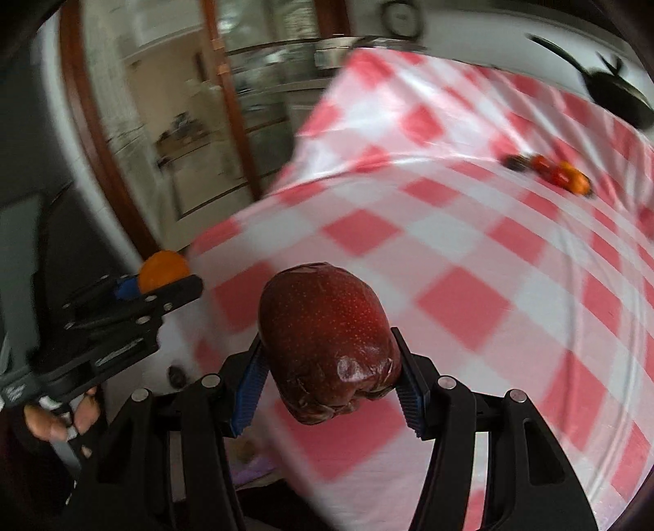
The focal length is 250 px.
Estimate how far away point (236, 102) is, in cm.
105.3
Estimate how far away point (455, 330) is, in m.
0.14
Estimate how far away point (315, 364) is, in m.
0.08
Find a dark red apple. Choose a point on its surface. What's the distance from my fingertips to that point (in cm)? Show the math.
Where the fingertips would meet: pixel (330, 340), depth ≈ 12.9 cm
Dark red apple: pixel (327, 339), depth ≈ 7.9 cm
Forward = object depth − fingertip depth = 7.9 − 12.9 = -5.0 cm
Right of the fingertips ≈ -0.2 cm
Down from the fingertips ≈ -1.4 cm
Straight-line distance = √(forward² + right² + down²) = √((-5.0)² + (-0.2)² + (-1.4)²) = 5.2 cm
